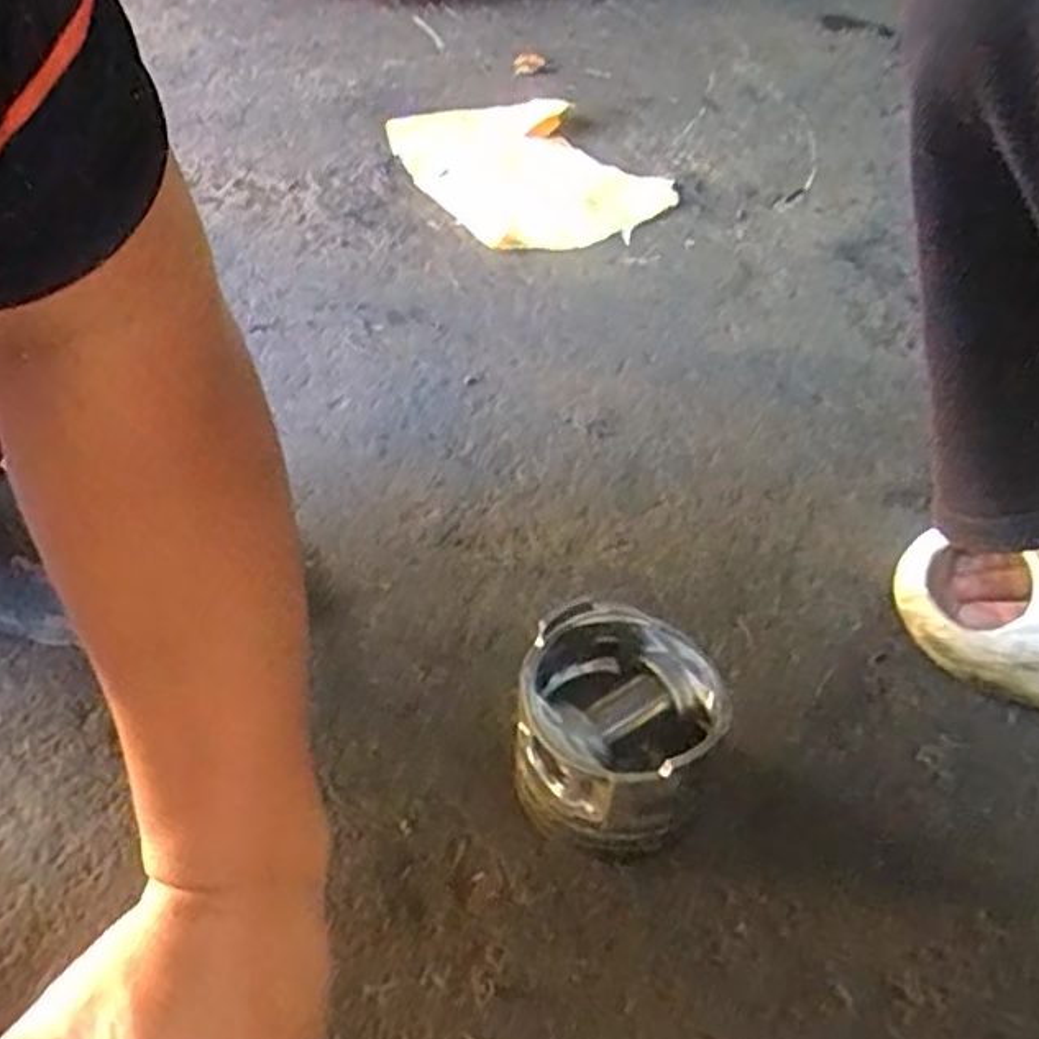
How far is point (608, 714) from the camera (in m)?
0.432
